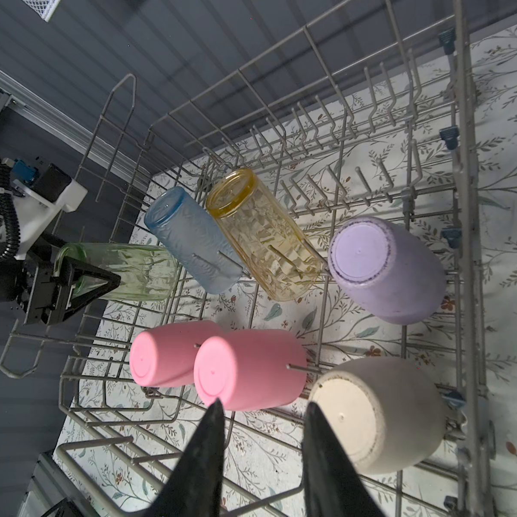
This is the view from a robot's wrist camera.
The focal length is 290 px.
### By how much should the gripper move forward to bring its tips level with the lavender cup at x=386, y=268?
11.2 cm

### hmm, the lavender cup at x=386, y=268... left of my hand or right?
right

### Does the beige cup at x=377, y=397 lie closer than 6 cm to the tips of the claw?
no

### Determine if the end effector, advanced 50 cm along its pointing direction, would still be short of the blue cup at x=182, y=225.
no

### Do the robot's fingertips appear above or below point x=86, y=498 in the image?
above

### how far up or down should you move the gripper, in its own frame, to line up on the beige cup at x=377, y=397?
6.2 cm down

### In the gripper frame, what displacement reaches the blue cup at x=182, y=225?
10.8 cm left, 4.5 cm down and 27.7 cm forward

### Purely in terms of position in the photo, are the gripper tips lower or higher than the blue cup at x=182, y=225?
lower

